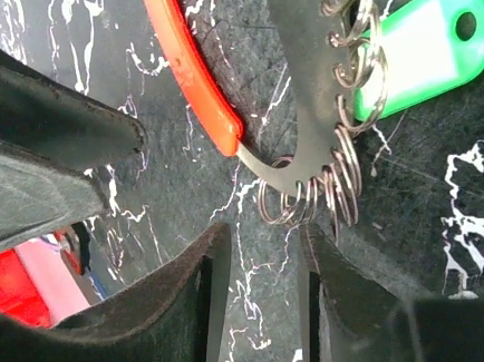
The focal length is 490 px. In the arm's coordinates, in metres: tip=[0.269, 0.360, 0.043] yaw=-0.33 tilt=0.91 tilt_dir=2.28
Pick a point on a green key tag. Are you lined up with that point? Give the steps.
Green key tag: at (434, 61)
Where the gripper would land if lowered straight down: (315, 206)
Error right in the picture ≈ 0.042 m
Error up in the picture ≈ 0.058 m
Picture right, in the arm's axes = (cos(yaw), sin(yaw)) = (cos(-0.33), sin(-0.33)) = (0.946, -0.324)
Picture up, in the arm's axes = (-sin(yaw), cos(yaw)) = (0.324, 0.946)
Move = error right × picture right + error up × picture up = 0.042 × (0.946, -0.324) + 0.058 × (0.324, 0.946) = (0.059, 0.041) m
Target = tip + move = (0.269, 0.360) + (0.059, 0.041) = (0.328, 0.401) m
Length of the move = √(0.059² + 0.041²) = 0.072 m
Lined up (within 0.02 m)? 0.072 ≥ 0.02, so no
